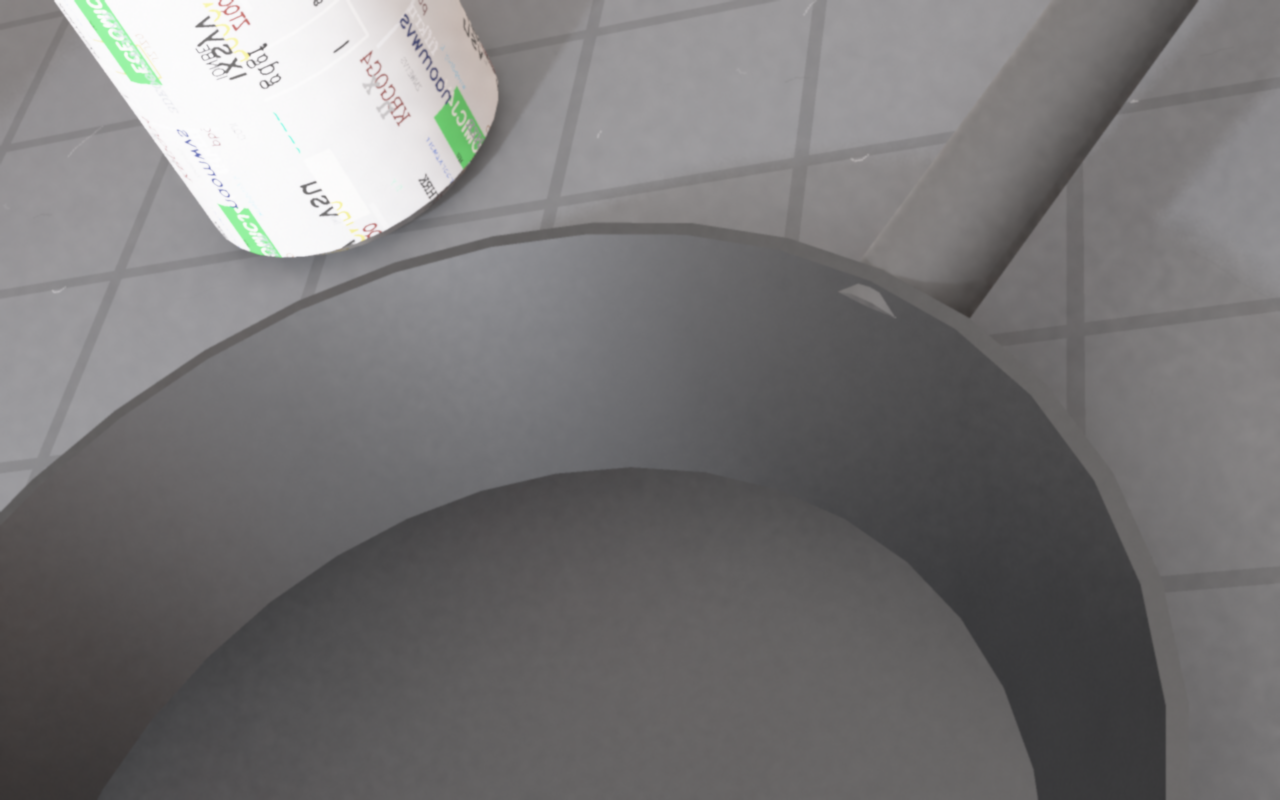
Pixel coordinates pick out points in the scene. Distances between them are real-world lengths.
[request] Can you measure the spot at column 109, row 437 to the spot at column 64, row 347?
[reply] Somewhere around 4.2 inches.
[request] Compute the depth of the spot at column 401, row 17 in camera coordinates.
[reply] I'd say 17.1 inches.
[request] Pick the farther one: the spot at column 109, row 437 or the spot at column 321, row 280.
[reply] The spot at column 321, row 280 is further away.
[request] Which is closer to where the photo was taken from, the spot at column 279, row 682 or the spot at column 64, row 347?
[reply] Pretty sure it's the spot at column 279, row 682.
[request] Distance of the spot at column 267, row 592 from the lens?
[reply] The depth is 15.5 inches.
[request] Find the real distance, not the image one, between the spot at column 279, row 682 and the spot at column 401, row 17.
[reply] It comes to 5.9 inches.
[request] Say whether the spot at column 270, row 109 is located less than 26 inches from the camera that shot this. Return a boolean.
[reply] true
